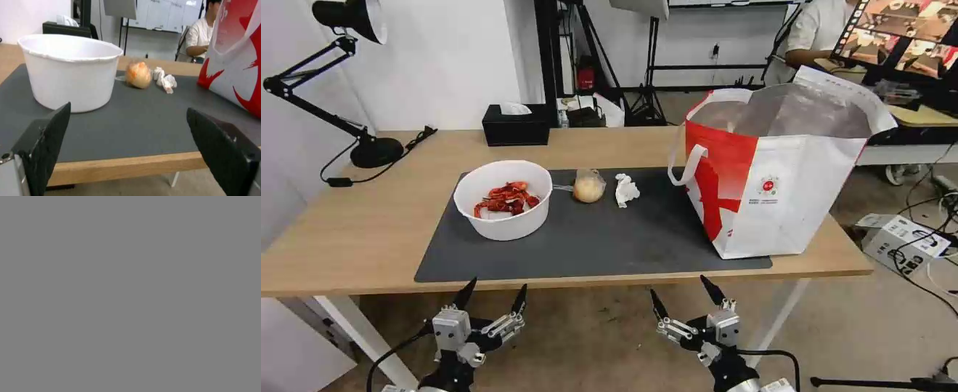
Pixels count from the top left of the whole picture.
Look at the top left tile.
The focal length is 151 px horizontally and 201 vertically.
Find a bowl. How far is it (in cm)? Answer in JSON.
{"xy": [71, 71], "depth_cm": 28.2}
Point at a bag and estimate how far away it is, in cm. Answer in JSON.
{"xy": [241, 52], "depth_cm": 41.7}
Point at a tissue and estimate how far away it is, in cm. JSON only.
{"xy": [164, 80], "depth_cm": 50.7}
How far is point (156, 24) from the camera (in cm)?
280.5
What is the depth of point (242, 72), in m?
0.427
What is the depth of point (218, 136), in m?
0.093
